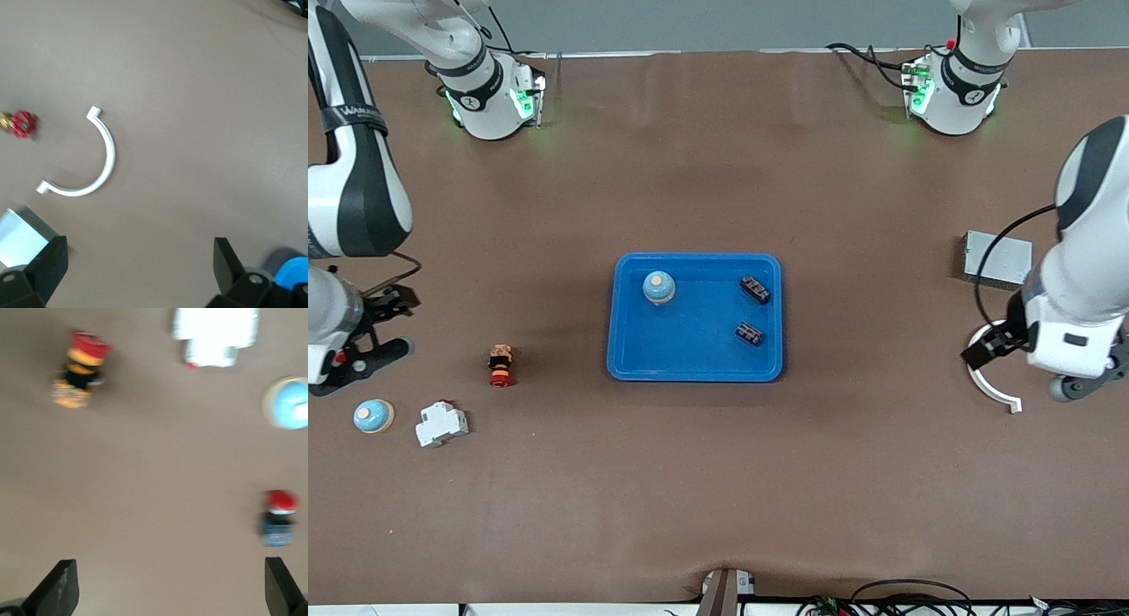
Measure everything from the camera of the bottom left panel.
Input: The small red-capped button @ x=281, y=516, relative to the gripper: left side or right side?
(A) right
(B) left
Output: (A) right
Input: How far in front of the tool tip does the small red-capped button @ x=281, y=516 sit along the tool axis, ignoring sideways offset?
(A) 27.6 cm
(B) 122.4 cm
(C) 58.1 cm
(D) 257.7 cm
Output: (A) 27.6 cm
